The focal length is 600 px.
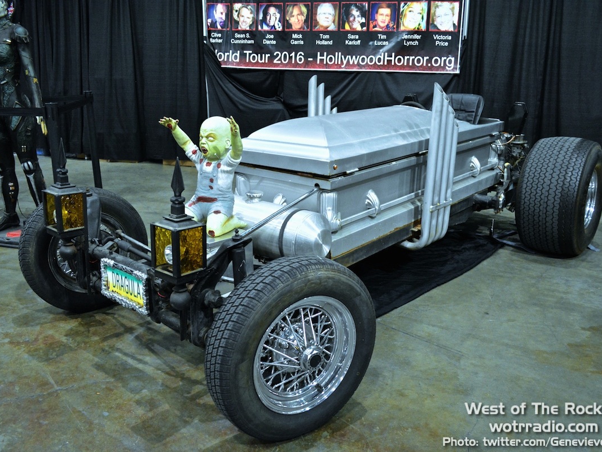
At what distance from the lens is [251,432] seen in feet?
8.06

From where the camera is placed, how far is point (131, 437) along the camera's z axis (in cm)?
264

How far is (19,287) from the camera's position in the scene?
427 centimetres

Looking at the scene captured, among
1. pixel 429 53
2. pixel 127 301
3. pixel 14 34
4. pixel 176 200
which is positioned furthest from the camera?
pixel 429 53

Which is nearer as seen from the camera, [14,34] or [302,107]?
[14,34]

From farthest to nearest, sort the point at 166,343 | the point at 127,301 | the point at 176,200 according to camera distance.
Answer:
the point at 166,343 → the point at 127,301 → the point at 176,200

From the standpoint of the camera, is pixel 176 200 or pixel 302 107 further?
pixel 302 107

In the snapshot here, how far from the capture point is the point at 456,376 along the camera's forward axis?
3126 millimetres

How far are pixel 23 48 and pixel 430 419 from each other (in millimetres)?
4578

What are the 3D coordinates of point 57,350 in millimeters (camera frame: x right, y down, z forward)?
(-1365, 697, 3378)

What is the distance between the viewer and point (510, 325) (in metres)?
3.72

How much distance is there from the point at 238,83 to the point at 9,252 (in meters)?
4.25

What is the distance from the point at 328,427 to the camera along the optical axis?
272 centimetres

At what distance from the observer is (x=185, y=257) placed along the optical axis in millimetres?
2439

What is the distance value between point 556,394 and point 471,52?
5.02 meters

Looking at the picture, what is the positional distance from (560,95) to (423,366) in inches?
190

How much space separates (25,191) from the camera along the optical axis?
7.14 meters

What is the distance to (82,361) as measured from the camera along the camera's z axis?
3.27 m

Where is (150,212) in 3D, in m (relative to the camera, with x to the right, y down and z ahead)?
(-1.54, -0.14, 6.15)

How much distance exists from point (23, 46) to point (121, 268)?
3315 millimetres

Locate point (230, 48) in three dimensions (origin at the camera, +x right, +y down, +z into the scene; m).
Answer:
(-0.96, -2.41, 8.16)

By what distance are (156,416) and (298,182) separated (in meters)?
1.57

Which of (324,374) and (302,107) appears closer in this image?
(324,374)
